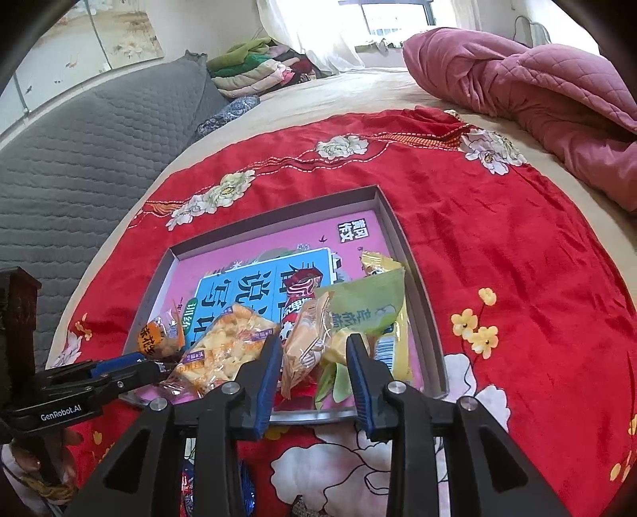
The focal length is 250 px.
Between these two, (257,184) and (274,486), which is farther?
(257,184)

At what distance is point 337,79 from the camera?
1033 mm

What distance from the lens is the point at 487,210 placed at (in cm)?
22.3

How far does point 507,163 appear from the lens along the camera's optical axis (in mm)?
274

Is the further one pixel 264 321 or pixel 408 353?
pixel 264 321

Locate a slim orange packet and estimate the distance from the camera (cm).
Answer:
[307, 346], 14.5 cm

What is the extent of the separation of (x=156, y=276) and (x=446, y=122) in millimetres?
529

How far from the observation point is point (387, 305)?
0.152 m

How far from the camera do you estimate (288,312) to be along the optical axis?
0.187m

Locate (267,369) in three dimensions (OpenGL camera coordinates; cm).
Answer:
(-1.9, -3.7, -9.2)

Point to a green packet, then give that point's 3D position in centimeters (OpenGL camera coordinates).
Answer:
[370, 302], at (3.7, -1.7, -16.2)

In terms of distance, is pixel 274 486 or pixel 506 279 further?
pixel 506 279

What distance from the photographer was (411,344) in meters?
0.163

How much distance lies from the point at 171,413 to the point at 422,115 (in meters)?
0.518

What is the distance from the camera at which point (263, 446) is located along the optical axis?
0.147 m

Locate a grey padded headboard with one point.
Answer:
[80, 159]

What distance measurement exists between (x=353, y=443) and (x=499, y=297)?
16.3cm

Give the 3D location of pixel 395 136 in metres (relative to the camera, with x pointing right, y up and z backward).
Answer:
(0.143, 0.254, -0.366)

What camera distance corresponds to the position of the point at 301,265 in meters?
0.250

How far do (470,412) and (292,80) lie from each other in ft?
6.431
